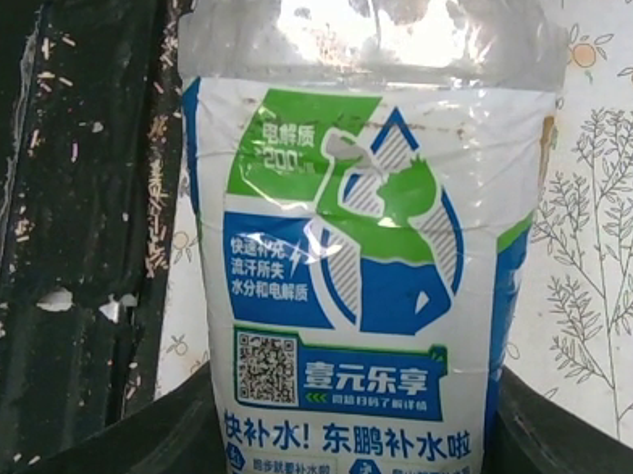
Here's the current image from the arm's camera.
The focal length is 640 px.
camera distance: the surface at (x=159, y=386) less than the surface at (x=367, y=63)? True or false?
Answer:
False.
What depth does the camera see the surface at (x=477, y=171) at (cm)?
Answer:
Maybe 8.6 cm.
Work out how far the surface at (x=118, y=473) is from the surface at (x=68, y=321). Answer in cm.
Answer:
Best guess: 25.8 cm.
